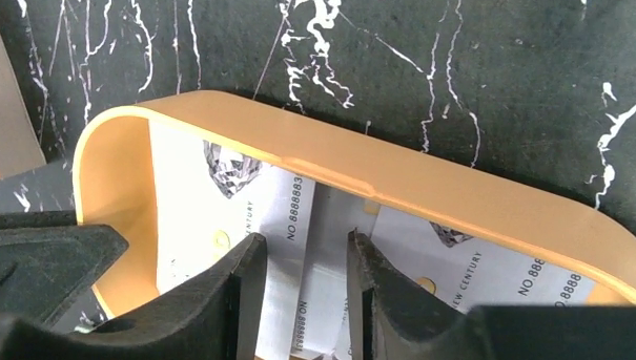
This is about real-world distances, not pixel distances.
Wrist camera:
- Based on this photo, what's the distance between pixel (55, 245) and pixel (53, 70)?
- The Euclidean distance from pixel (55, 245) to pixel (53, 70) measures 9.8 cm.
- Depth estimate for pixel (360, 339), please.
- The range from the camera to pixel (360, 339) is 10.7 cm.
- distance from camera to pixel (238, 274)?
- The depth of pixel (238, 274) is 10.5 cm.
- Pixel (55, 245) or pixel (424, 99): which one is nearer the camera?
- Between pixel (55, 245) and pixel (424, 99), the lens is nearest to pixel (424, 99).
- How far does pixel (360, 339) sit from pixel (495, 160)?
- Going straight from pixel (495, 160) to pixel (360, 339) covers 6.6 cm.
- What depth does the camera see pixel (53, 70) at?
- The estimated depth of pixel (53, 70) from the camera is 21.5 cm.
